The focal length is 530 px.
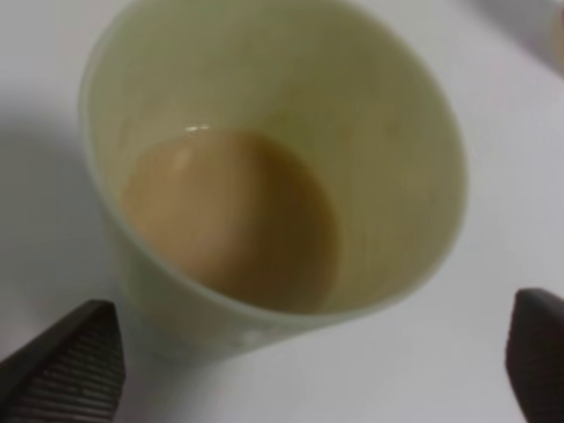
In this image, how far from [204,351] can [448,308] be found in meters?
0.115

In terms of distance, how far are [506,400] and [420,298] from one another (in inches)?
5.96

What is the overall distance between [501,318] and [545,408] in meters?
0.186

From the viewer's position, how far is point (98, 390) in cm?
8.4

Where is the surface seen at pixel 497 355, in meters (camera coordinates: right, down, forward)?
(0.037, 0.025, 0.094)

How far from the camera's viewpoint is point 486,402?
99 mm

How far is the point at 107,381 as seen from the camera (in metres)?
0.087

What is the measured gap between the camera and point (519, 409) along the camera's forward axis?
87 millimetres

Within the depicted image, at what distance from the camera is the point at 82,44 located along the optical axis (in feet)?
0.801

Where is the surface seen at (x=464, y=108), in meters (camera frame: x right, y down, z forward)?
(0.106, -0.062, 0.318)

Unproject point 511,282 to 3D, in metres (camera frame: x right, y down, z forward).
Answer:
(0.110, 0.033, 0.264)

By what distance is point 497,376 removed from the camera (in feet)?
0.310

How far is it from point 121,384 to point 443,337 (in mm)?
178

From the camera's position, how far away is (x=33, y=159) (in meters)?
0.208

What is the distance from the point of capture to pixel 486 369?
9.9 cm

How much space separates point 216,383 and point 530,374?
12.8cm

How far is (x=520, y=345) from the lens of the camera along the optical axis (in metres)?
0.095
